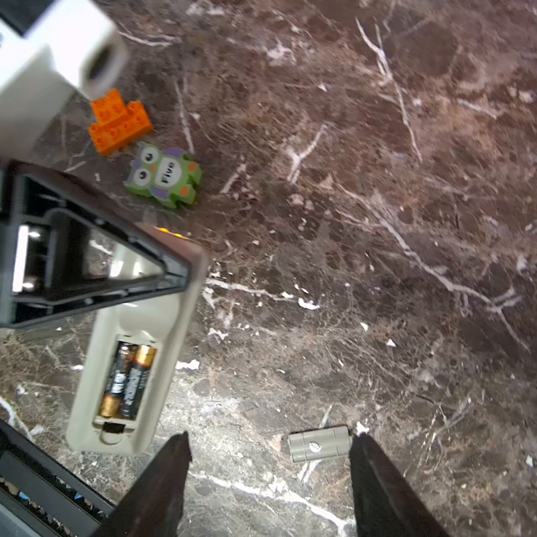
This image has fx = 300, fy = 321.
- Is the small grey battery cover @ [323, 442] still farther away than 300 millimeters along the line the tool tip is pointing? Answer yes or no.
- no
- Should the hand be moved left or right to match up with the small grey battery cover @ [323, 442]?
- From what I can see, right.
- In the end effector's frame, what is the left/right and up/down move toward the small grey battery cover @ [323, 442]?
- Move the gripper 54 millimeters to the right and 165 millimeters down.
